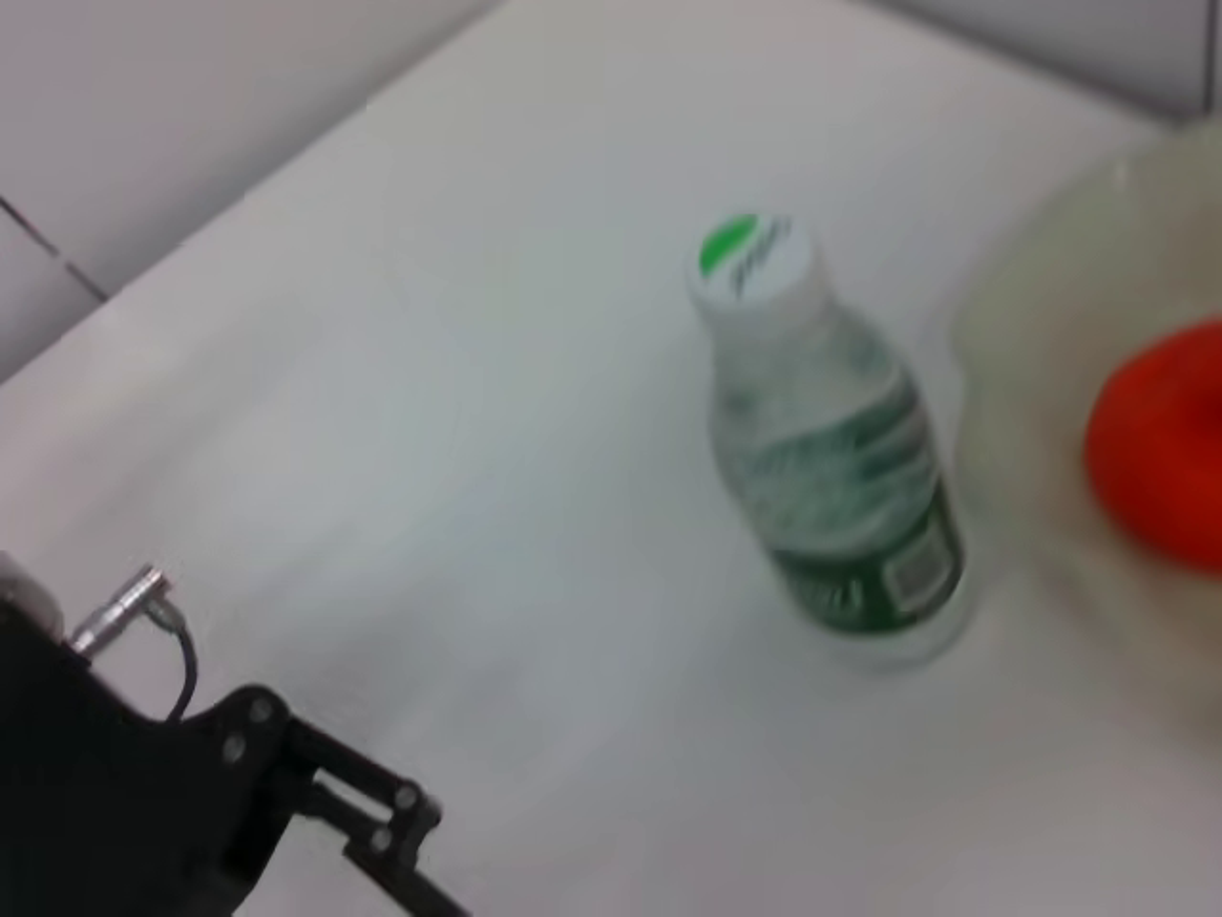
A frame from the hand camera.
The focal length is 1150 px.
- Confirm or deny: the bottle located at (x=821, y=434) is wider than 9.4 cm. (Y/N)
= N.
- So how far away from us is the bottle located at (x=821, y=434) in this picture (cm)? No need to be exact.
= 29
